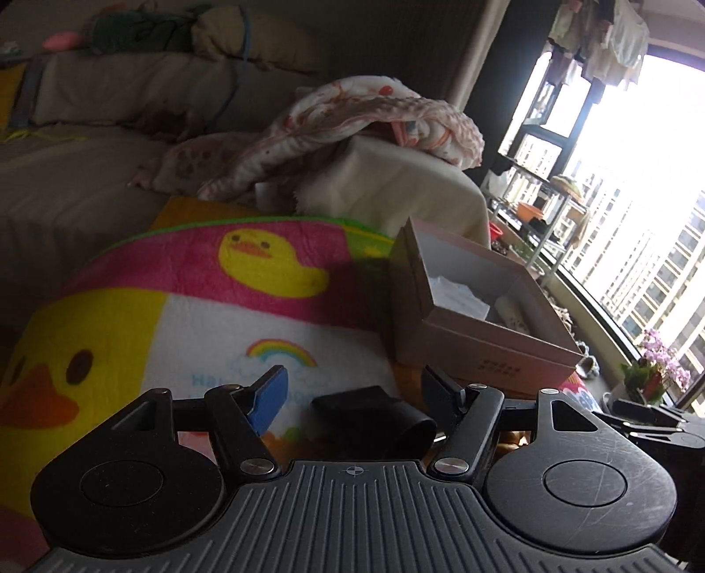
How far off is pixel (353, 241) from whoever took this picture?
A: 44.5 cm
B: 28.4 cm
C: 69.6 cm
A
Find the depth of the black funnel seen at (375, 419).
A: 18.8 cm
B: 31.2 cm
A
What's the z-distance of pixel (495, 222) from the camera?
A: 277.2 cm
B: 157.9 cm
A
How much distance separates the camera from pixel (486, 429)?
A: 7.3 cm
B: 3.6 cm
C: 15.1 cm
A
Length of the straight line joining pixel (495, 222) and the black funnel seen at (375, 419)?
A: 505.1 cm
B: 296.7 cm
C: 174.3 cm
B
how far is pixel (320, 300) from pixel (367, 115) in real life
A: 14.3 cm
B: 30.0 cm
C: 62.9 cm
B
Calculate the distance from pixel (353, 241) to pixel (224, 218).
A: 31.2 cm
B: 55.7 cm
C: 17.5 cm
C
